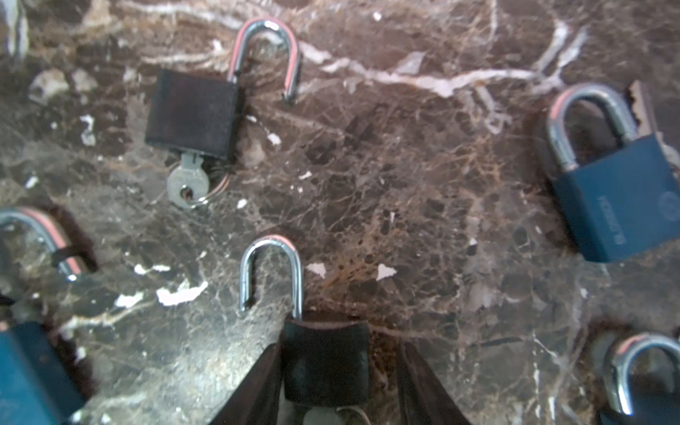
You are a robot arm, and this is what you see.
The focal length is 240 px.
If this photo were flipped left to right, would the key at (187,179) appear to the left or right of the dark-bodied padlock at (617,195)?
Right.
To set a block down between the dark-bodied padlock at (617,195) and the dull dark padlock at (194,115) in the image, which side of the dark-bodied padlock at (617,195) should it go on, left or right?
Left.
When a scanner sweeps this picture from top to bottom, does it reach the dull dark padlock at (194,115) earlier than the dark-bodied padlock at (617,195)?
Yes.
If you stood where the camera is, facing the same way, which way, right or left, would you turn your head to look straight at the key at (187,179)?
Left.
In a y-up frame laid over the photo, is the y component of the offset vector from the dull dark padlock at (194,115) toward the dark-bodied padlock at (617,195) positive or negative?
Negative.
